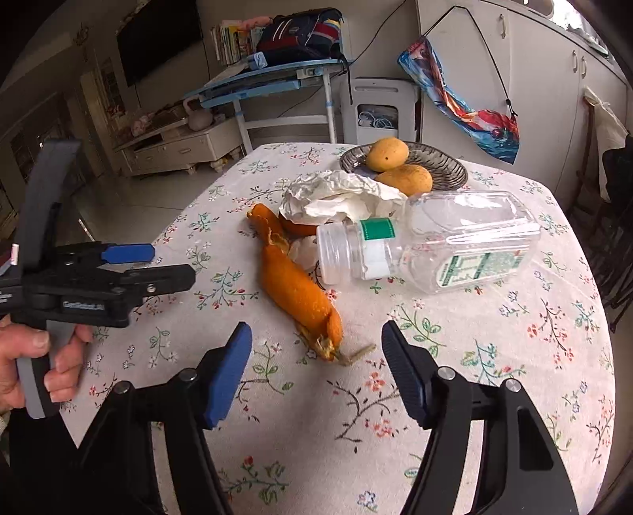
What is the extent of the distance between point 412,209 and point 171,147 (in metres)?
1.84

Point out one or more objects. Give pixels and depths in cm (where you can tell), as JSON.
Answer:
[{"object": "crumpled white wrapper", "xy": [340, 195], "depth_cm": 15.3}, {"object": "glass dish", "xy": [447, 162]}, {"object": "clear plastic bottle", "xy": [435, 246]}, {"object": "blue desk", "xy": [276, 79], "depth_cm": 81.0}]

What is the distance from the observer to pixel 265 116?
132.4cm

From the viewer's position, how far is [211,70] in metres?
1.18

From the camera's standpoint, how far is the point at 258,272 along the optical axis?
187 mm

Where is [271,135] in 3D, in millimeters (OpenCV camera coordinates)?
(-298, -862, 1427)

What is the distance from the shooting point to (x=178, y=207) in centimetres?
124.5

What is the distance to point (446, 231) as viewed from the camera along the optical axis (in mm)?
119

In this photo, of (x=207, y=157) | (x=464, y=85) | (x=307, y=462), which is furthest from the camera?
(x=207, y=157)

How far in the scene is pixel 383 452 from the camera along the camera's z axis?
92mm

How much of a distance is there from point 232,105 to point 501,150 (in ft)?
5.04

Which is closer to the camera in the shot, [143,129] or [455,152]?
[455,152]

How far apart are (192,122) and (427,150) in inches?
59.00

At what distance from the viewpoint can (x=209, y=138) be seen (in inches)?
48.12

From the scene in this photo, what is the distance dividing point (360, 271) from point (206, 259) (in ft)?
0.46

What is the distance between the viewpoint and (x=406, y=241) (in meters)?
0.13

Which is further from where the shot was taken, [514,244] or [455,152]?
[455,152]

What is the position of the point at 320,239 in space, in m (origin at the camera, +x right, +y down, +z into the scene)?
(0.003, -0.016, 0.143)
